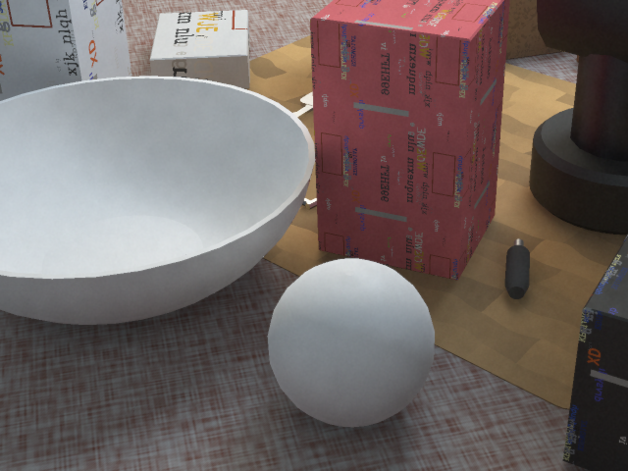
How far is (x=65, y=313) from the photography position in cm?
43.3

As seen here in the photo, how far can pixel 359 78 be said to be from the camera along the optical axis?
46.8 centimetres

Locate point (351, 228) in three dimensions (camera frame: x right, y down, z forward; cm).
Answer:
(1.9, -0.4, 51.3)

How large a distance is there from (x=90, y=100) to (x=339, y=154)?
16.2cm

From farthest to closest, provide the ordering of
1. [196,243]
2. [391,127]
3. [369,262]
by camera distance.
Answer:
1. [196,243]
2. [391,127]
3. [369,262]

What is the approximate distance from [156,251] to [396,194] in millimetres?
127

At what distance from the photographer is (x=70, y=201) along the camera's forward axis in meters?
0.562

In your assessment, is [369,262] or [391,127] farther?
[391,127]

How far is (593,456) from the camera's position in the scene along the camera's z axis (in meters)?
0.389

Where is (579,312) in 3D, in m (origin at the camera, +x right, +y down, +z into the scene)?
(0.124, 0.036, 0.478)

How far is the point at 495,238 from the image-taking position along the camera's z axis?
53.4cm

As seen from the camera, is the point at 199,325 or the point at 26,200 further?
the point at 26,200

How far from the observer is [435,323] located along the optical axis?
18.72 inches

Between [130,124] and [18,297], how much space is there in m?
0.179

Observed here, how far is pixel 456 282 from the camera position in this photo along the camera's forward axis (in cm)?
50.3

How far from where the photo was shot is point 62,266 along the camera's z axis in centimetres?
51.9

